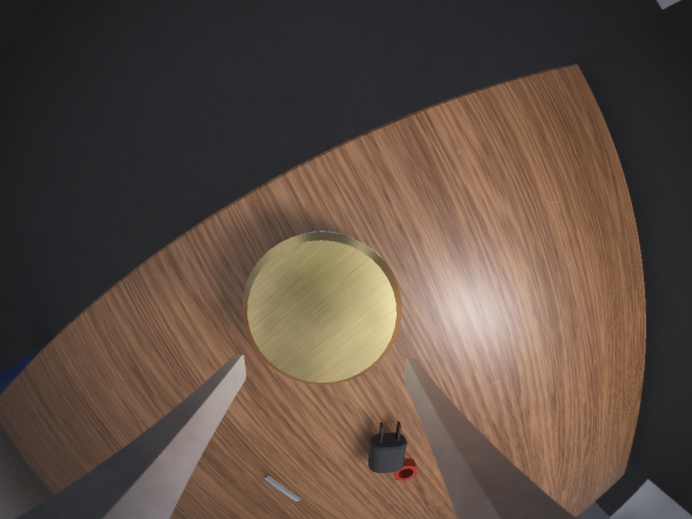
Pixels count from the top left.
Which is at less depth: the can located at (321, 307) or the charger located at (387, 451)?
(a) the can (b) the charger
a
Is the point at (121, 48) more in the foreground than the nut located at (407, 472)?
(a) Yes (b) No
b
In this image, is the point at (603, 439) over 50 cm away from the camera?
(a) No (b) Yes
a
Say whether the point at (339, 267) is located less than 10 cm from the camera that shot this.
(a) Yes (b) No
b
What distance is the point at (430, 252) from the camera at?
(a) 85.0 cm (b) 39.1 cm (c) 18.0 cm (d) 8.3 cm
c
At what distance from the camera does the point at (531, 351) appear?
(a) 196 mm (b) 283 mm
a
